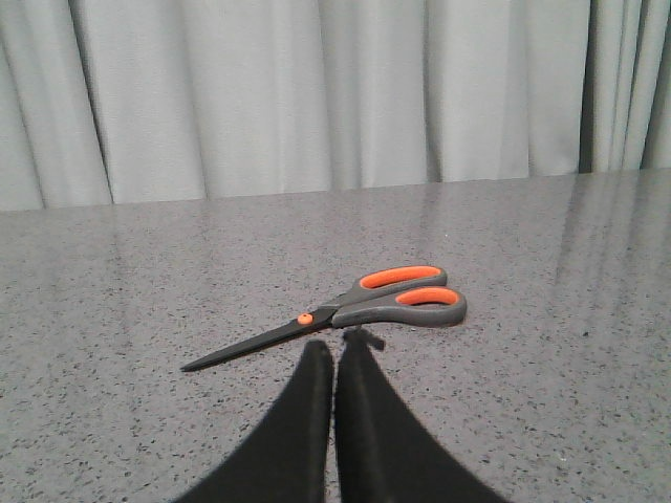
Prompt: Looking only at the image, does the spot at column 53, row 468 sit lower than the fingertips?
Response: Yes.

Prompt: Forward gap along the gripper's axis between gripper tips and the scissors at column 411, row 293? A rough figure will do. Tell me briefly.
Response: About 0.22 meters along the axis.

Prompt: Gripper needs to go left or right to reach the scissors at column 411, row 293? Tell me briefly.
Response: Right for the scissors at column 411, row 293.

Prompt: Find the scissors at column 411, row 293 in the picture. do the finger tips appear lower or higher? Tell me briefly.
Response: In the picture, the finger tips appear lower than the scissors at column 411, row 293.

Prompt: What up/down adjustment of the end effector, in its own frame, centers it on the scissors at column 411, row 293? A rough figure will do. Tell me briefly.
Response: Go 0.09 meters down.

